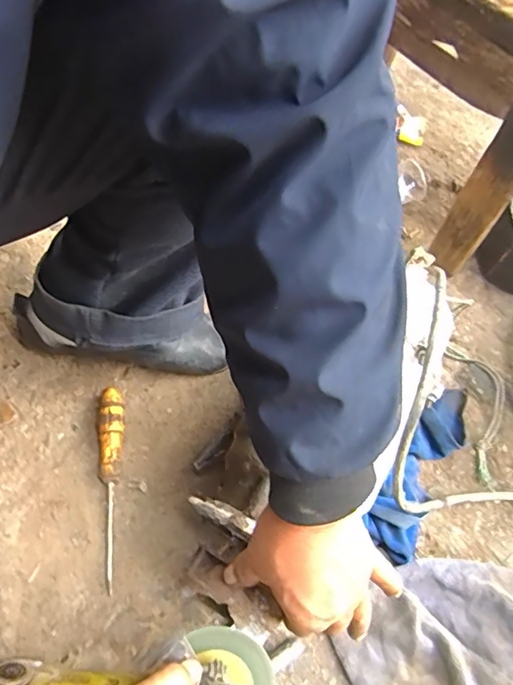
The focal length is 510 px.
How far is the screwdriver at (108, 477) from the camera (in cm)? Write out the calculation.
Edge pixels: (111, 387), (110, 596)
Real span across the view ≈ 23.2 cm
Span in the image = sqrt((111 - 110)^2 + (596 - 387)^2) = 209 px
Distance = focal length * real span / span in the image = 510 * 23.2 / 209 = 56.6 cm
